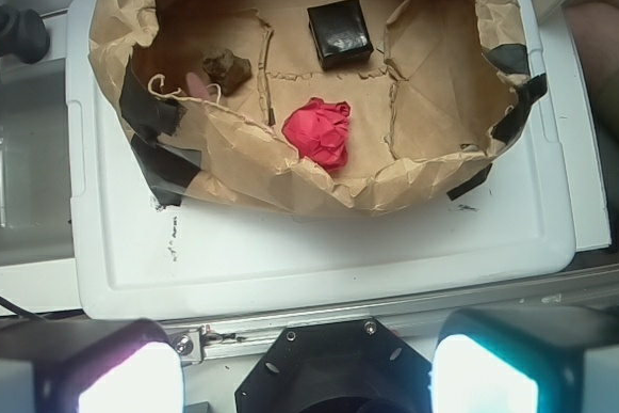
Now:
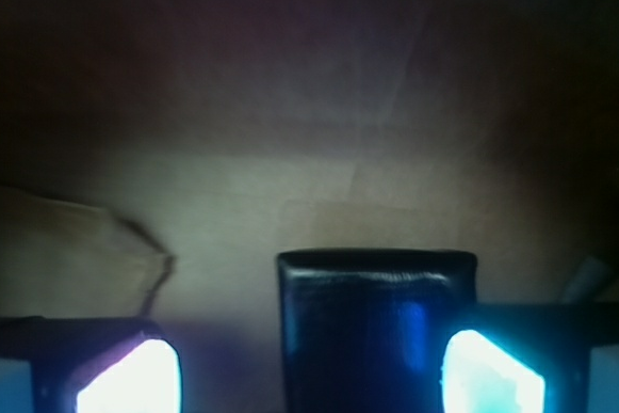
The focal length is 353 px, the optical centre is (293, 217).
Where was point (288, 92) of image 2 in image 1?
out of view
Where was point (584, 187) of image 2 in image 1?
out of view
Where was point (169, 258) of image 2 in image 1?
[271, 30]
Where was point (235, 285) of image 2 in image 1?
[294, 34]
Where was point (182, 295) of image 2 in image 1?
[277, 40]
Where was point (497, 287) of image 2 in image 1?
[374, 19]
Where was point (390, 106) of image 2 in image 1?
out of view
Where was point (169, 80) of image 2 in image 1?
out of view
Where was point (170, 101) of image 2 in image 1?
out of view
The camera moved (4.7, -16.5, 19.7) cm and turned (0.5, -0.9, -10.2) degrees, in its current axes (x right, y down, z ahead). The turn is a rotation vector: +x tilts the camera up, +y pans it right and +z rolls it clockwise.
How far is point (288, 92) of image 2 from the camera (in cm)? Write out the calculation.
Same point in image 1: out of view, so can't triangulate
Depth by eye ≈ 8.5 cm
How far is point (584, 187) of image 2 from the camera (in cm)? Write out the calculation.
Same point in image 1: out of view, so can't triangulate
Depth by eye ≈ 8.8 cm
